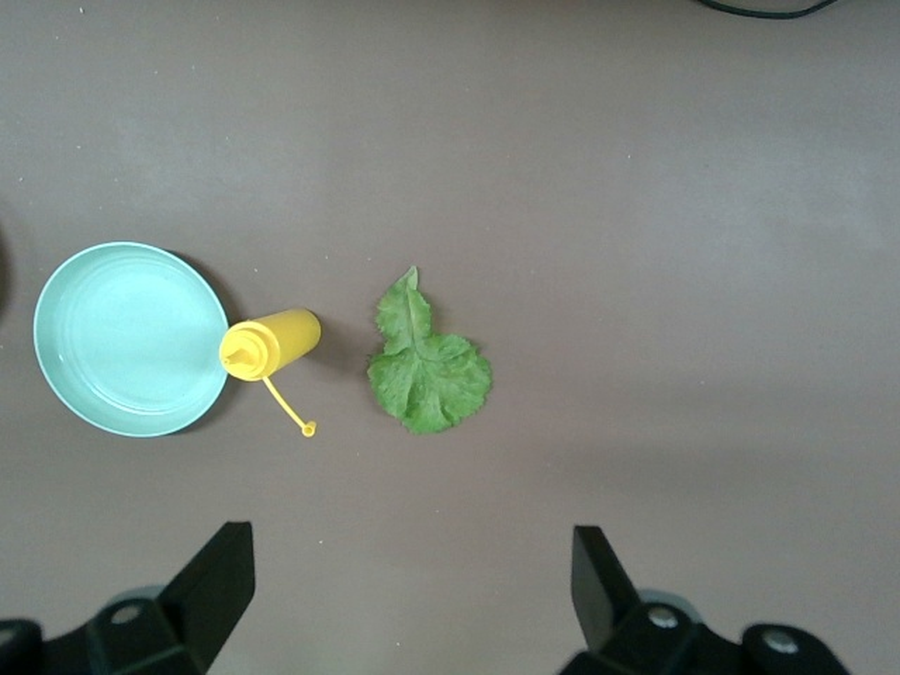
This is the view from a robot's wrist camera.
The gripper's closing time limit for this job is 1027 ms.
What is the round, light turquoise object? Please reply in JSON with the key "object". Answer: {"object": "plate"}
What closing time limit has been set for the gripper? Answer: The gripper's closing time limit is 1027 ms.
How far is the green lettuce leaf @ x=426, y=369 from my fingertips, in millimeters? No need to be exact. Answer: 396 mm, roughly.
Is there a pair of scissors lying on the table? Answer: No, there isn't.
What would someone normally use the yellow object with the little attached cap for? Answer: It is normally used for squeezing out sauces such as mustard.
